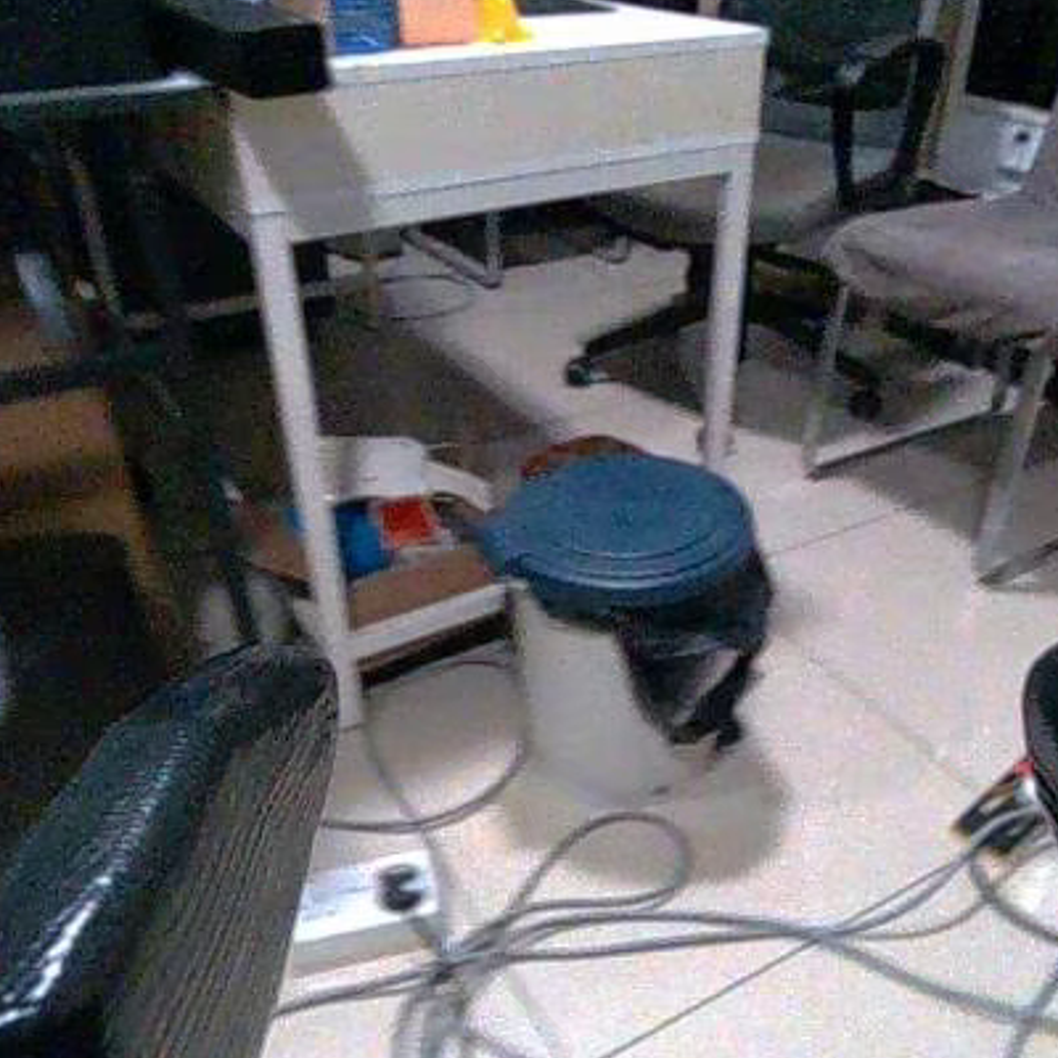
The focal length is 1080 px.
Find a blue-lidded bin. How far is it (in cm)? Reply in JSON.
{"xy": [363, 30], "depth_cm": 94.0}
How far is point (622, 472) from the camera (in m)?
1.094
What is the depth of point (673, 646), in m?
0.993
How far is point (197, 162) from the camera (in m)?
0.958
